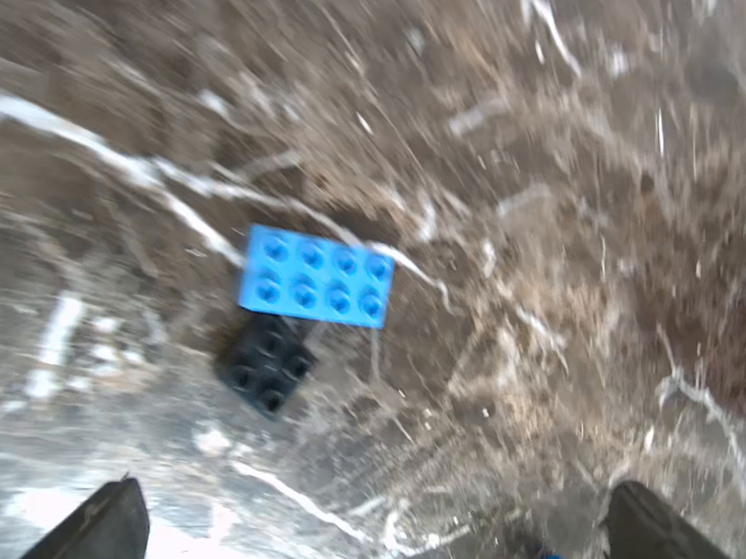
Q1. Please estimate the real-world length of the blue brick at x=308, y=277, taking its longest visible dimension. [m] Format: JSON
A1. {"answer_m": 0.065}

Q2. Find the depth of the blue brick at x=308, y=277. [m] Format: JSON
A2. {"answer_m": 0.202}

